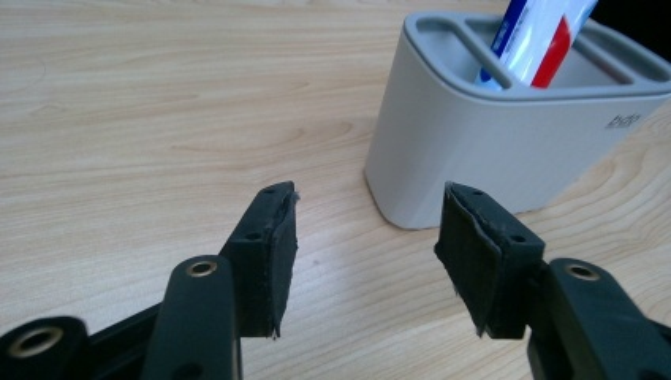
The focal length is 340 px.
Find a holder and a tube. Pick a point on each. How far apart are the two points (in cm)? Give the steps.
Holder: pixel (481, 151), depth: about 17.4 cm
Tube: pixel (532, 38), depth: about 18.6 cm
Difference across the image: about 7.1 cm
Depth difference = 18.6 - 17.4 = 1.2 cm
Straight-line distance = sqrt(difference across the image^2 + depth difference^2) = sqrt(7.1^2 + 1.2^2) = 7.2 cm
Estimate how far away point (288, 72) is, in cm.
32.8
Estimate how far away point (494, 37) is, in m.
0.204
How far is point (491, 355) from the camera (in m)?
0.190
